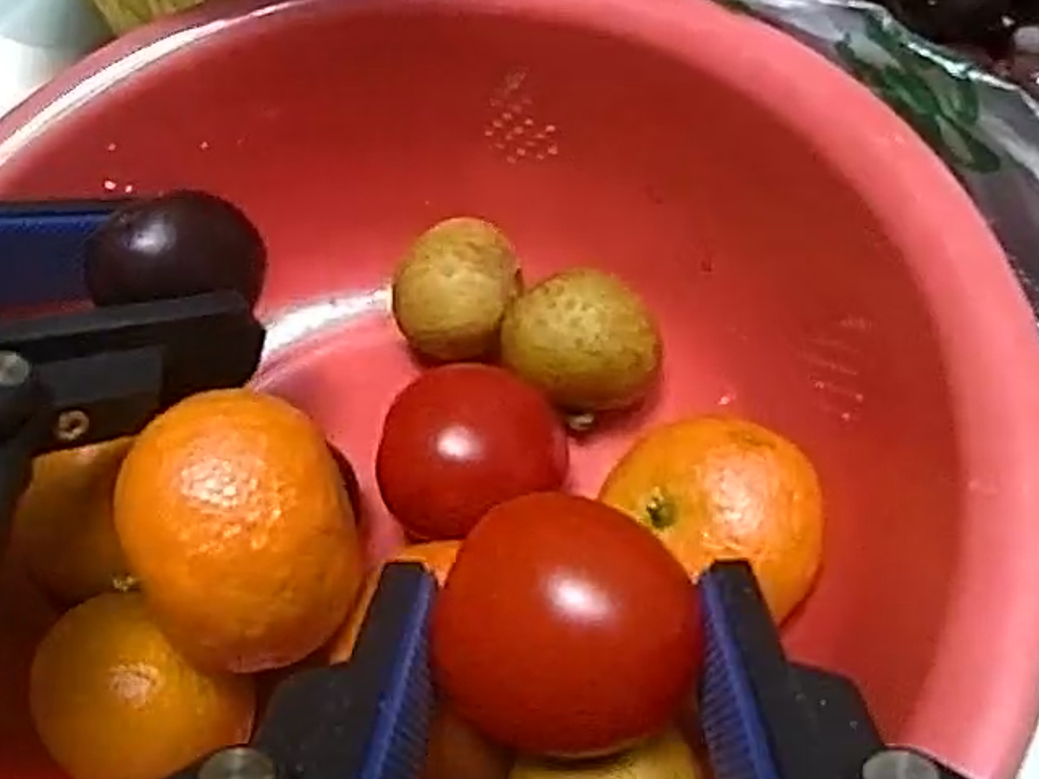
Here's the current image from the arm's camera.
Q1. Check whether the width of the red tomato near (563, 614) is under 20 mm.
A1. no

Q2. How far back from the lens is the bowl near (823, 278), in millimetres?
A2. 154

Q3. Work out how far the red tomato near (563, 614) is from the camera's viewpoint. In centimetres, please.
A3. 10.5

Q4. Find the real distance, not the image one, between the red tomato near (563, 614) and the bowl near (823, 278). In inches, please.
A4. 3.0

